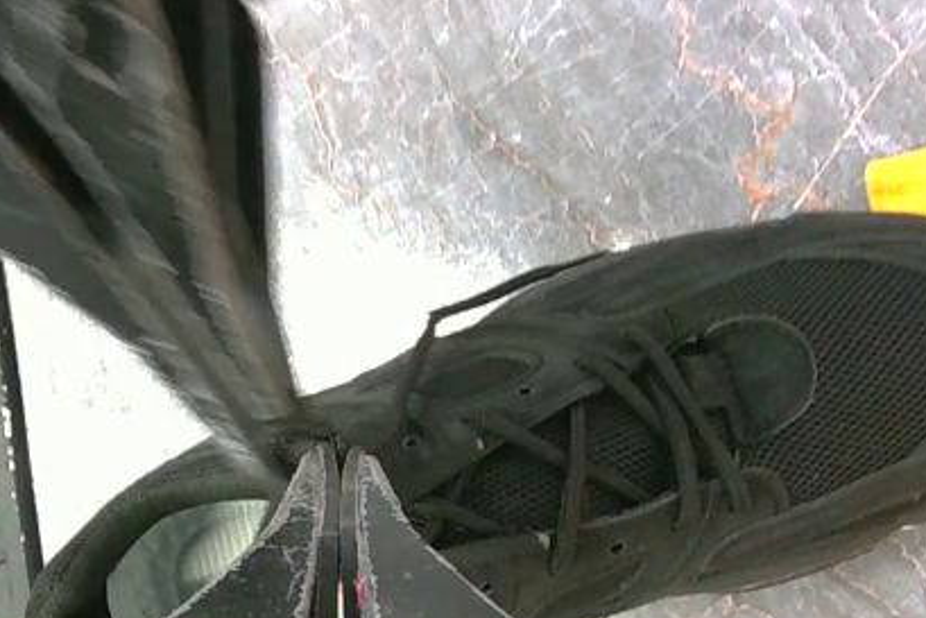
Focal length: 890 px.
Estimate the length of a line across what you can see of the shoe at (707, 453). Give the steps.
Physical span ≈ 9.4 cm
Edges: (661, 243), (738, 590)
Apparent span = √((738 - 661)² + (590 - 243)²) = 355 px
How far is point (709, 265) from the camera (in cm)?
22.8
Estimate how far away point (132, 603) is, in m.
0.27
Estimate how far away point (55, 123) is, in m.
0.10
